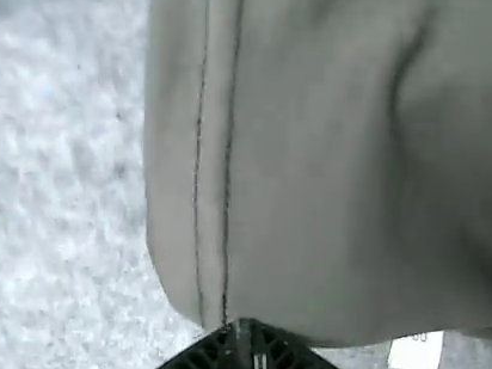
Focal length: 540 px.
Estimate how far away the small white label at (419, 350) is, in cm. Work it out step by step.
Real span ≈ 1.6 cm
Opposite edges: (391, 345), (440, 354)
Span in the image = √((440 - 391)² + (354 - 345)²) = 50 px
Distance = focal length × real span / span in the image = 540 × 1.6 / 50 = 17.3 cm
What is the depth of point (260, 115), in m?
0.12
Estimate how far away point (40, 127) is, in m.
0.13
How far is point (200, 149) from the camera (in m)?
0.13
